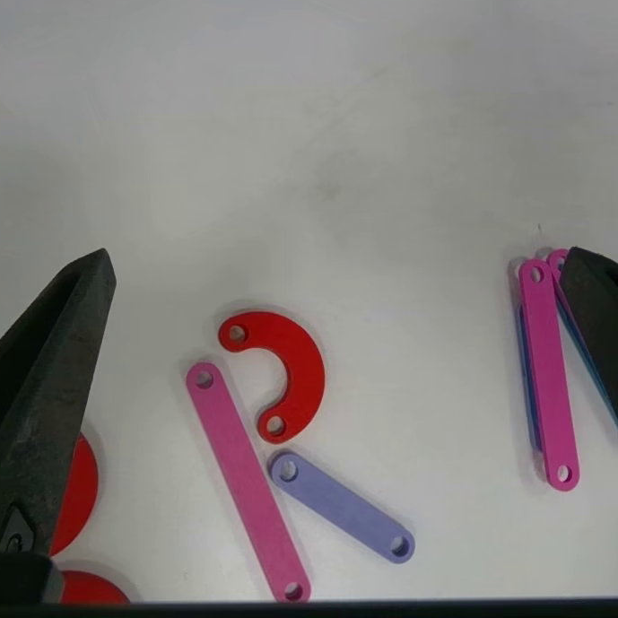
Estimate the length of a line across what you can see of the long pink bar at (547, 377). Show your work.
True span ≈ 13.0 cm
Endpoints: (532, 259), (563, 489)
Span in the image = √((563 - 532)² + (489 - 259)²) = 232 px
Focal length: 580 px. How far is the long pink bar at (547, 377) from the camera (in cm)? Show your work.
Depth = focal length × true span / span in the image = 580 × 13.0 / 232 = 32.5 cm
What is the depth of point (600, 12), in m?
0.388
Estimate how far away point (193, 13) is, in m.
0.323
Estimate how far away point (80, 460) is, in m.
0.270
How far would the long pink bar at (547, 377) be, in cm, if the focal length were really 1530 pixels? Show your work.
Depth = focal length × true span / span in the image = 1530 × 13.0 / 232 = 85.7 cm
